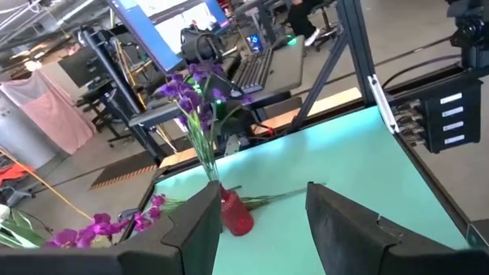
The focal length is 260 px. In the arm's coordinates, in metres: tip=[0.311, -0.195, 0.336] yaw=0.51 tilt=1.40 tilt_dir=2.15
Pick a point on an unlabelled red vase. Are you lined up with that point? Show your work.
Unlabelled red vase: at (235, 215)
Going straight down, the gripper lands: below the image
Gap right in the image ≈ -0.140 m
Gap up in the image ≈ 0.307 m
Image right, in the arm's axes = (cos(yaw), sin(yaw)) = (cos(0.51), sin(0.51)) = (0.873, 0.488)
Image up, in the arm's axes = (-sin(yaw), cos(yaw)) = (-0.488, 0.873)
Move = gap right * image right + gap up * image up = -0.140 * (0.873, 0.488) + 0.307 * (-0.488, 0.873) = (-0.272, 0.200) m
New position = tip + move = (0.311, -0.195) + (-0.272, 0.200) = (0.039, 0.005) m
Distance to move = sqrt((-0.272)^2 + 0.200^2) = 0.338 m
Lined up (within 0.02 m)? 0.338 >= 0.02, so no
